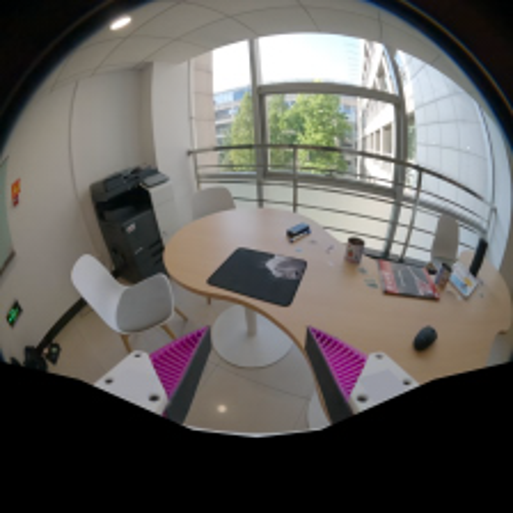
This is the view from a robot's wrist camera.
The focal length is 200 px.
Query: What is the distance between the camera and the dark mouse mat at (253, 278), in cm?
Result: ~68.0 cm
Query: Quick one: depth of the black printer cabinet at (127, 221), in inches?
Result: ~52.2 in
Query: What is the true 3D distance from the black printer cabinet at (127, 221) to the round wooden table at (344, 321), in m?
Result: ~1.582 m
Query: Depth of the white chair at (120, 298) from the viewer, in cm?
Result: ~101.5 cm
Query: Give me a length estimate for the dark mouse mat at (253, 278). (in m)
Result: ~0.295 m
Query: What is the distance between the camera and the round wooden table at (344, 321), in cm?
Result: ~49.8 cm
